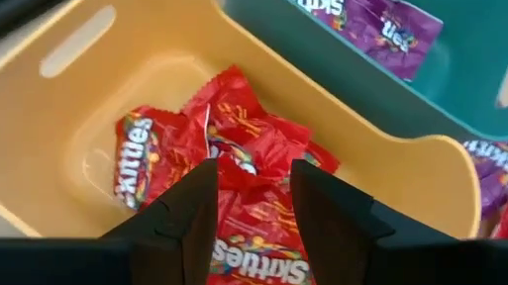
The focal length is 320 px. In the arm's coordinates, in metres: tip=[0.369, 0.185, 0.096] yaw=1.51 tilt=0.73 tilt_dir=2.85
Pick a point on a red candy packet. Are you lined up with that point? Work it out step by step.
Red candy packet: pixel (253, 232)
Spot straight below the gripper: (224, 197)
Error right in the picture ≈ 0.016 m
Error up in the picture ≈ -0.018 m
Picture right, in the arm's axes = (cos(yaw), sin(yaw)) = (cos(1.51), sin(1.51)) = (0.061, 0.998)
Picture up, in the arm's axes = (-sin(yaw), cos(yaw)) = (-0.998, 0.061)
Move = error right · picture right + error up · picture up = 0.016 · (0.061, 0.998) + (-0.018) · (-0.998, 0.061) = (0.019, 0.015) m
Target = tip + move = (0.369, 0.185) + (0.019, 0.015) = (0.388, 0.200) m
Length of the move = √(0.019² + 0.015²) = 0.024 m
Lined up (within 0.02 m)? 0.024 ≥ 0.02, so no
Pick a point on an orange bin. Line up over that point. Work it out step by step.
Orange bin: pixel (30, 124)
Spot straight below the gripper: (224, 197)
Error right in the picture ≈ -0.095 m
Error up in the picture ≈ 0.027 m
Picture right, in the arm's axes = (cos(yaw), sin(yaw)) = (cos(1.51), sin(1.51)) = (0.061, 0.998)
Picture up, in the arm's axes = (-sin(yaw), cos(yaw)) = (-0.998, 0.061)
Move = error right · picture right + error up · picture up = -0.095 · (0.061, 0.998) + 0.027 · (-0.998, 0.061) = (-0.033, -0.093) m
Target = tip + move = (0.369, 0.185) + (-0.033, -0.093) = (0.336, 0.092) m
Length of the move = √((-0.033)² + (-0.093)²) = 0.099 m
Lined up before moving (within 0.02 m)? 0.099 ≥ 0.02, so no
